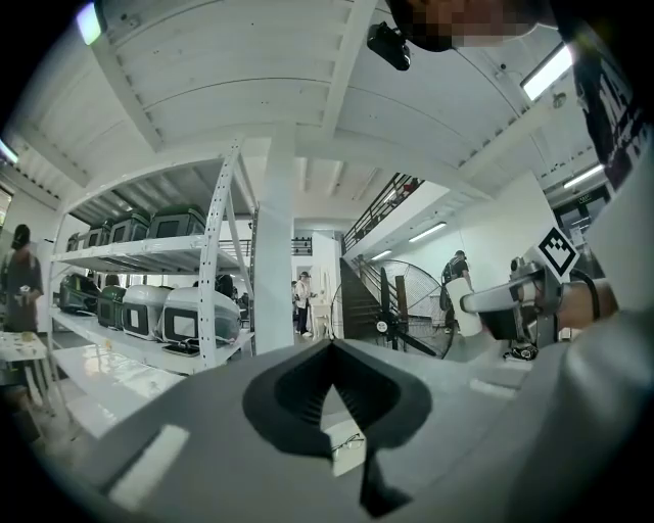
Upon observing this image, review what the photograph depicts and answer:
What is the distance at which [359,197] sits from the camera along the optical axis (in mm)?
6030

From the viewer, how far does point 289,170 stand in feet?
3.43

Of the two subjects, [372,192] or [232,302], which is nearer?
[232,302]

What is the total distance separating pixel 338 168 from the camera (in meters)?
4.62

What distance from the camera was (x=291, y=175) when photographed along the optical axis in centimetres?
104.1

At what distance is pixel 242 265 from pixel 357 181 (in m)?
5.75

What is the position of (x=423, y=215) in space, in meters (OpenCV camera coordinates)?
(1.803, -0.916, 2.581)

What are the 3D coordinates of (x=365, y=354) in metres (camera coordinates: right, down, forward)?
(0.021, 0.051, 0.077)

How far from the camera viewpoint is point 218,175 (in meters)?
0.61

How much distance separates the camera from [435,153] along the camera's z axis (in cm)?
144.8

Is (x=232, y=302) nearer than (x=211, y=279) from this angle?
No

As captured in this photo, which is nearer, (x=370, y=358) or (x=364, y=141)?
(x=370, y=358)

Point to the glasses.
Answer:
(347,440)

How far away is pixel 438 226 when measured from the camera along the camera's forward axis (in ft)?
9.02

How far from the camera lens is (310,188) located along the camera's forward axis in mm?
5725

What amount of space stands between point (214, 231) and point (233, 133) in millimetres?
1346

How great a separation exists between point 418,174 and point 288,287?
1.93 meters

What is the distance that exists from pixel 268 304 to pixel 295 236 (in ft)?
19.72
